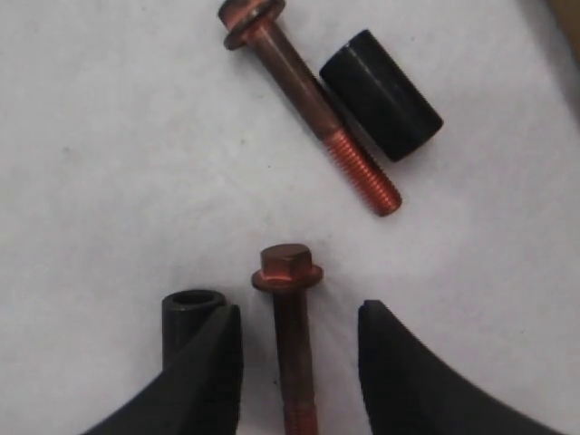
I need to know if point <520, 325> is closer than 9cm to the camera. No.
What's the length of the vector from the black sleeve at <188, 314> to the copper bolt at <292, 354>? 3.2cm.
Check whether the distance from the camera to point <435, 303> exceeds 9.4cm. Yes.
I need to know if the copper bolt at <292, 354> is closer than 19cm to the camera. Yes.
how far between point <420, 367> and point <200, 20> 10.8cm.
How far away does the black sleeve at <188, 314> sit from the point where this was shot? 12.1cm.
